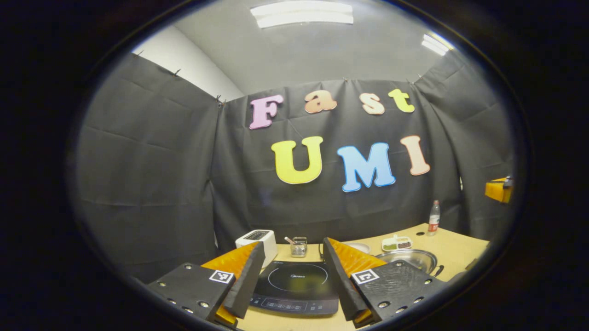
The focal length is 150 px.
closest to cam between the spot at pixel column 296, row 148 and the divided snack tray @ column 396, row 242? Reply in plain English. Of the spot at pixel column 296, row 148 and the divided snack tray @ column 396, row 242, the shallower in depth is the divided snack tray @ column 396, row 242.
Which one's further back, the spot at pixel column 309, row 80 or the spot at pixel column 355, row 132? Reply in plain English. Looking at the spot at pixel column 309, row 80 and the spot at pixel column 355, row 132, the one further back is the spot at pixel column 309, row 80.
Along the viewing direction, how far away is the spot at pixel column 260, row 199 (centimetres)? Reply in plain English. In camera coordinates, the spot at pixel column 260, row 199 has a depth of 97.9 cm.
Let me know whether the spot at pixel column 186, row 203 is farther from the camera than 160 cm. No
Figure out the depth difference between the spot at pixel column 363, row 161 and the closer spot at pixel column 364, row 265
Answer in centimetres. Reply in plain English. The extra depth of the spot at pixel column 363, row 161 over the spot at pixel column 364, row 265 is 81.6 cm.
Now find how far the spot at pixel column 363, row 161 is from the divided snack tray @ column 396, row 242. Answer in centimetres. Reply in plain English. Straight-line distance, the divided snack tray @ column 396, row 242 to the spot at pixel column 363, row 161: 62.8 cm.
